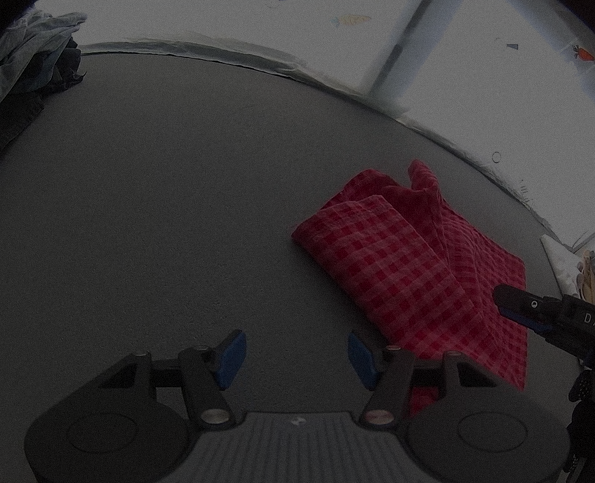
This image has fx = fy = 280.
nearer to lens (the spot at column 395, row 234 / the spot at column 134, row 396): The spot at column 134, row 396.
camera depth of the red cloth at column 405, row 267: 219 mm.
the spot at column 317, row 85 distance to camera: 431 mm.
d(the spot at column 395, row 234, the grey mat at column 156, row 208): 212 mm.
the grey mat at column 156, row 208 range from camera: 214 mm.
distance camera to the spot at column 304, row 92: 405 mm.
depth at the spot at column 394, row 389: 71 mm.
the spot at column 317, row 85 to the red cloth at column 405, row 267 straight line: 406 mm.
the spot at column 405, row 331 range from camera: 198 mm.
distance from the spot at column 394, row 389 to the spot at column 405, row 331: 139 mm.
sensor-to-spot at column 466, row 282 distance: 258 mm.
